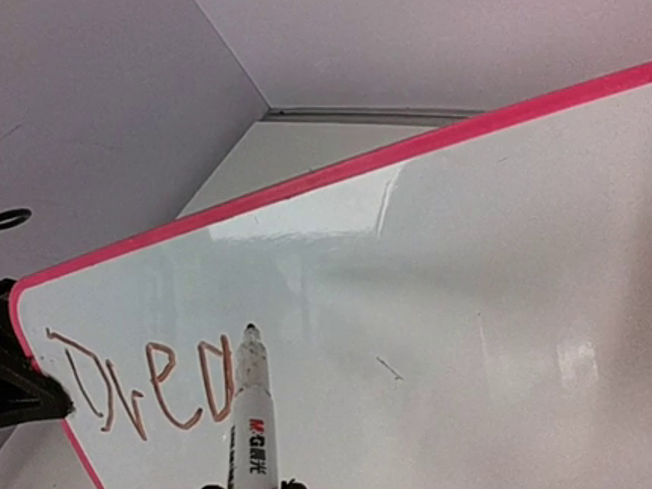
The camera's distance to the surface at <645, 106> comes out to 12.9 centimeters.
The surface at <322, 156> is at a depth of 67.3 centimeters.
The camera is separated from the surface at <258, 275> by 17.4 centimeters.
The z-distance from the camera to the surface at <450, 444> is 17.7 centimeters.
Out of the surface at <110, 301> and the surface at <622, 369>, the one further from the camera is the surface at <110, 301>.
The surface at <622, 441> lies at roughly 16.1 centimeters from the camera.
